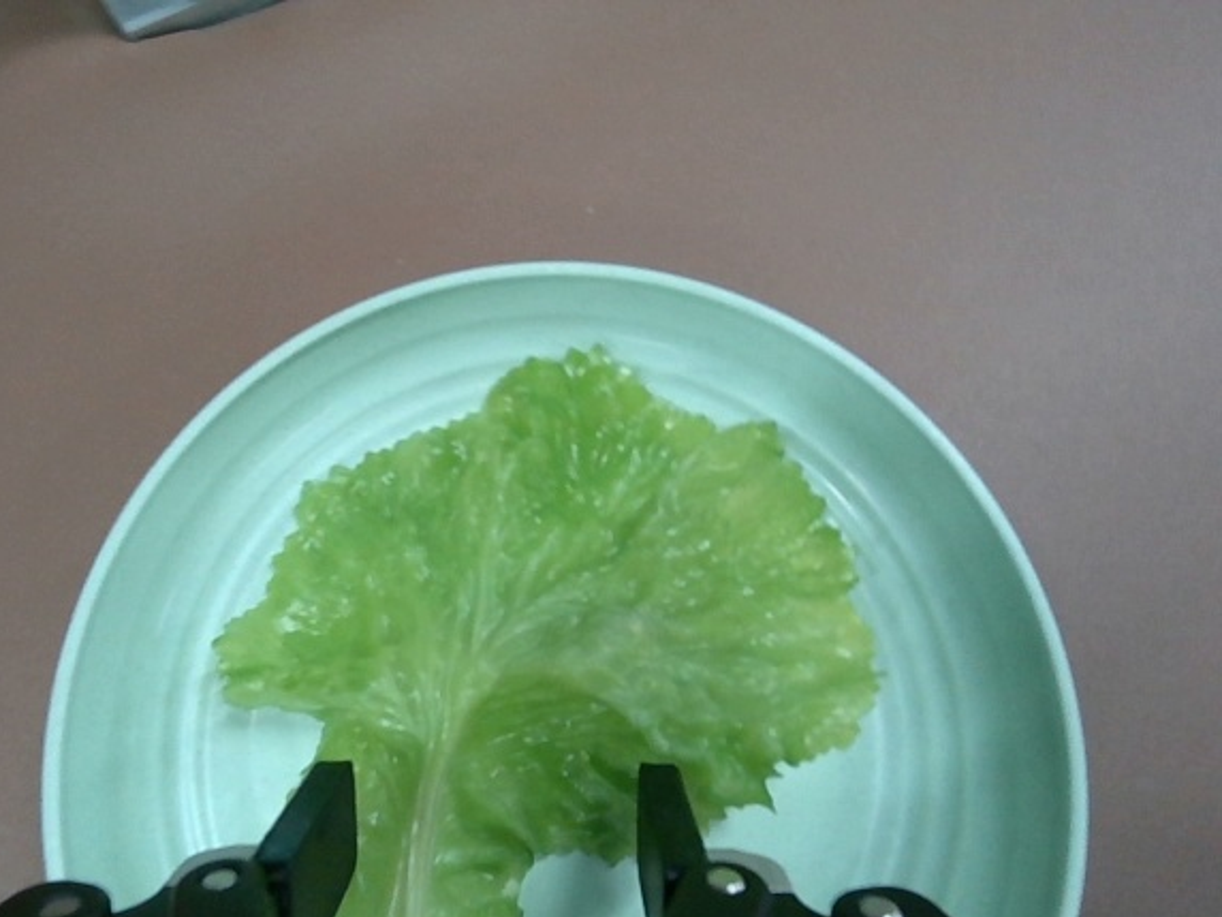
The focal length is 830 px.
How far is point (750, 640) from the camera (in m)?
0.161
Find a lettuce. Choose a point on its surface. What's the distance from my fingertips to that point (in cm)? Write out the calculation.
Where the fingertips would meet: pixel (493, 835), depth: about 16.4 cm
Lettuce: pixel (573, 586), depth: about 16.7 cm
Forward = object depth - fingertip depth = 16.7 - 16.4 = 0.3 cm
Right of the fingertips: about 1.6 cm
Down from the fingertips: about -4.9 cm
Total distance = sqrt(forward^2 + right^2 + down^2) = sqrt(0.3^2 + 1.6^2 + (-4.9)^2) = 5.2 cm
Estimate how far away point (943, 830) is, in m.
0.169
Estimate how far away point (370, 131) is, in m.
0.236
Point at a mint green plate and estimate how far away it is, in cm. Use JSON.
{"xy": [958, 796], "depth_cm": 17.0}
